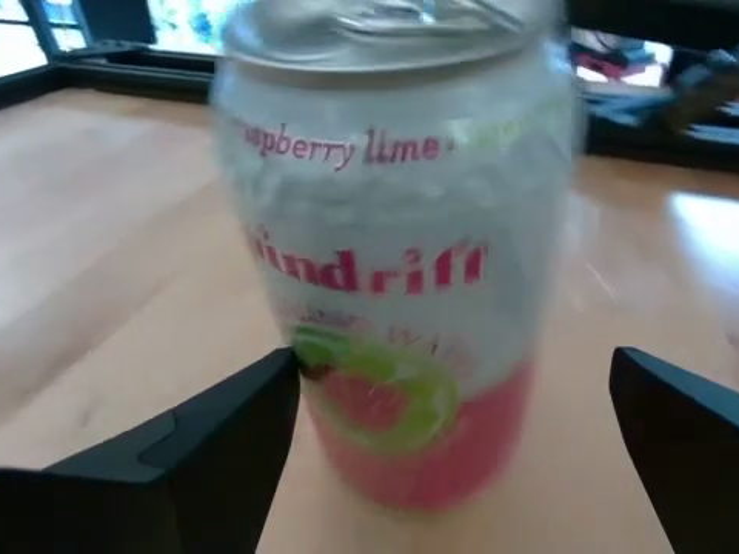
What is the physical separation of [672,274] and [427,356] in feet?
0.57

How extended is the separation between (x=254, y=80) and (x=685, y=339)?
0.18 metres

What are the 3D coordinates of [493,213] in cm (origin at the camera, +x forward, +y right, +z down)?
(8.0, 2.0, -1.0)

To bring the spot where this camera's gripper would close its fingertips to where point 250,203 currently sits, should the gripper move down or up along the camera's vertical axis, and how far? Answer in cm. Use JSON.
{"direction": "up", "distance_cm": 3.3}

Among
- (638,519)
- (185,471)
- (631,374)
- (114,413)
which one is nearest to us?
(185,471)

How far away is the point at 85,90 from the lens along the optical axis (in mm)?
460

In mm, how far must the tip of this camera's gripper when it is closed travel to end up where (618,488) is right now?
76

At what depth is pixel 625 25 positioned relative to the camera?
1.706ft

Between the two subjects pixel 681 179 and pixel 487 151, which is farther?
pixel 681 179

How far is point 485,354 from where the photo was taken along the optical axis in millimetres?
102

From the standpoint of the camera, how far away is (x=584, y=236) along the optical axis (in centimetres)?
24.5

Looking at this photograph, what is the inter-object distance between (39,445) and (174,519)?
132 mm

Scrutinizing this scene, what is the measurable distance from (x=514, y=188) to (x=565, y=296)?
0.470 ft

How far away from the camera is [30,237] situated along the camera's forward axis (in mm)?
265

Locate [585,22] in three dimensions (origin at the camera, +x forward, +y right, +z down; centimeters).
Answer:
(54.9, 24.6, -28.9)

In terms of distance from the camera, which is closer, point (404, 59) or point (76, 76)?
point (404, 59)

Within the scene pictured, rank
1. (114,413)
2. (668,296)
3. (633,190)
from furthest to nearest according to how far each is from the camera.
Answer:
(633,190) > (668,296) > (114,413)

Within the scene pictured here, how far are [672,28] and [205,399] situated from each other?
592mm

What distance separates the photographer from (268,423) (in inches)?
3.49

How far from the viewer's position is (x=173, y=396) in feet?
0.58

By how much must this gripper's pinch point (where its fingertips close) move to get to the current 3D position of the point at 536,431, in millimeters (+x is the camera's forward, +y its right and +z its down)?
(48, 36, 29)

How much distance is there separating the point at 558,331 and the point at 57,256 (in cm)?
23.5

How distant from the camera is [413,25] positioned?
74mm

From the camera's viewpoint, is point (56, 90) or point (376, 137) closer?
point (376, 137)

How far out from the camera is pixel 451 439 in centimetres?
11.6

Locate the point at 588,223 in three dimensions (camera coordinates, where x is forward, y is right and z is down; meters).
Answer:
(0.254, 0.115, -0.028)

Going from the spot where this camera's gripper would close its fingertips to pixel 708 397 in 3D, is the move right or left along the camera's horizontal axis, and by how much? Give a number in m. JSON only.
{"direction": "right", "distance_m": 0.036}
